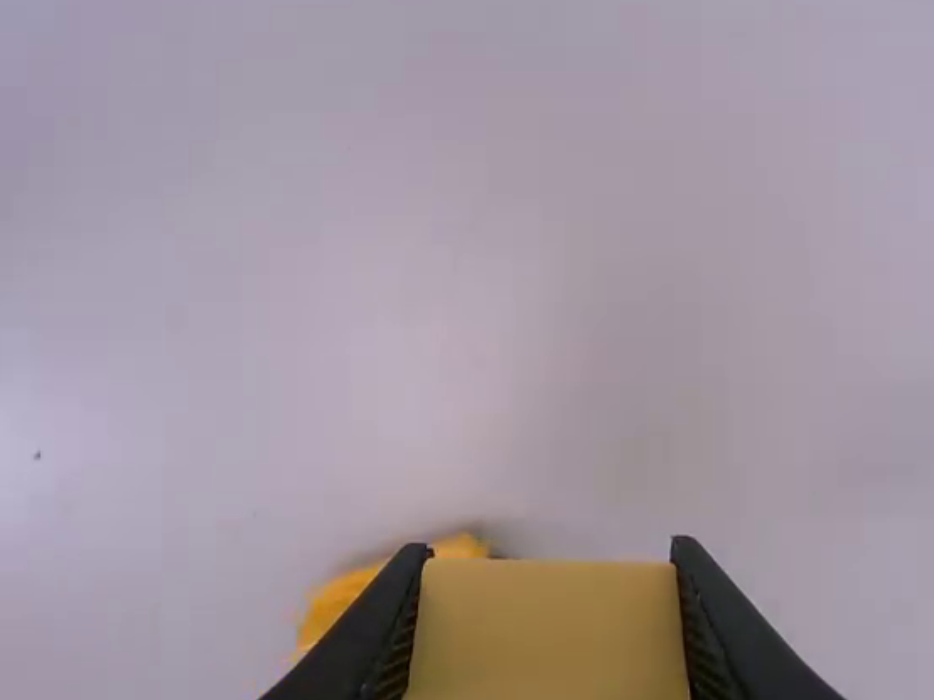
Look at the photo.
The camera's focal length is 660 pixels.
Question: Distance, please: fingertips to the pale yellow block at x=530, y=645. (Unit: cm)
Answer: 1.8

